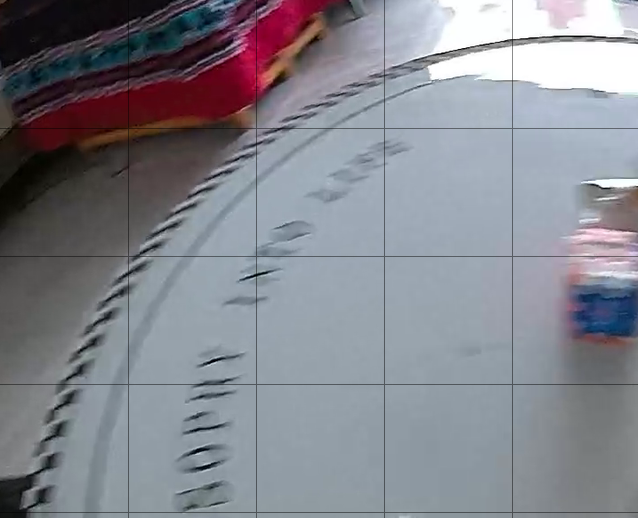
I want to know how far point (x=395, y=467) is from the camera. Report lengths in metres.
Approx. 0.226 meters

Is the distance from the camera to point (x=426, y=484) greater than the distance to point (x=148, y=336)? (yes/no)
No

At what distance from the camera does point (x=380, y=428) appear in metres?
Approx. 0.243 meters

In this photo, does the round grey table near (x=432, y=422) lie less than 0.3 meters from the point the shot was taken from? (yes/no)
Yes

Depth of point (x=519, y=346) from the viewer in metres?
Approx. 0.255 meters

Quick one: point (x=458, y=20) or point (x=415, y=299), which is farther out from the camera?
Point (x=458, y=20)

